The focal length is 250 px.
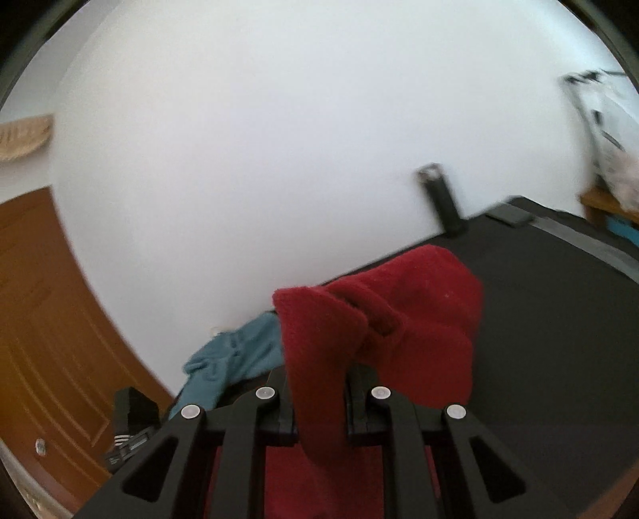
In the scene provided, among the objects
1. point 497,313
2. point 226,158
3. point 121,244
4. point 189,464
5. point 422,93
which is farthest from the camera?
point 121,244

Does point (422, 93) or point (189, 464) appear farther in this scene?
point (422, 93)

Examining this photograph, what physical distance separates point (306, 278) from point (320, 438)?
2.190 ft

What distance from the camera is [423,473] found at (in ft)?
0.140

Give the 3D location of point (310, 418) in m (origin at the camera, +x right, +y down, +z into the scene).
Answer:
(-0.004, 0.045, 0.073)

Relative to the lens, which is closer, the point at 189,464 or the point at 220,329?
the point at 189,464

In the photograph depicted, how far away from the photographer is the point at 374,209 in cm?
62.7

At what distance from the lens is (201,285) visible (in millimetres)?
801

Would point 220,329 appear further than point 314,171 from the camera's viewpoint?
Yes

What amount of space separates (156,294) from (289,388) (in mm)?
1025

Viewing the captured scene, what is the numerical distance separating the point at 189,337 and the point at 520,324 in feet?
3.532

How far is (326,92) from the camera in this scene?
50.4 cm

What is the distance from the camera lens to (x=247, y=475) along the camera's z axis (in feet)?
0.145

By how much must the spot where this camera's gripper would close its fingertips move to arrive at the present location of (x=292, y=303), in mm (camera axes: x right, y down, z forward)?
(-11, -29, -42)

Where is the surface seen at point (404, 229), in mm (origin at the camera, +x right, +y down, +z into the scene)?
(225, -144, 636)

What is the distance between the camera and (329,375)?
81mm

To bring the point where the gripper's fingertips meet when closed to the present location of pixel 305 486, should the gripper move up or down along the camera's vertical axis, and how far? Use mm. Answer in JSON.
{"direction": "down", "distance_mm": 194}

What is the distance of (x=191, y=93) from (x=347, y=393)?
0.877 meters

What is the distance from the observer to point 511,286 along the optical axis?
0.299 m

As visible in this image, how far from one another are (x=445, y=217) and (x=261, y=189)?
49.9cm

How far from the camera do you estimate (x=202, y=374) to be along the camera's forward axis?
0.499 meters

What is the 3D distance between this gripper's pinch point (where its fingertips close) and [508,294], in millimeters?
322

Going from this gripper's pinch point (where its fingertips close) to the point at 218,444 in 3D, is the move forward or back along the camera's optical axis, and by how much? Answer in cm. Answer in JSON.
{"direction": "back", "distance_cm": 6.6}

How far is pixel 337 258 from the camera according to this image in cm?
69.7

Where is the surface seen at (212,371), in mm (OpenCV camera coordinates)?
(-250, 203, 500)

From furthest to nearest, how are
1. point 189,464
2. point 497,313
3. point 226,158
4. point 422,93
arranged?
point 226,158
point 422,93
point 497,313
point 189,464

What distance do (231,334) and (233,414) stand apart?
1.988 ft
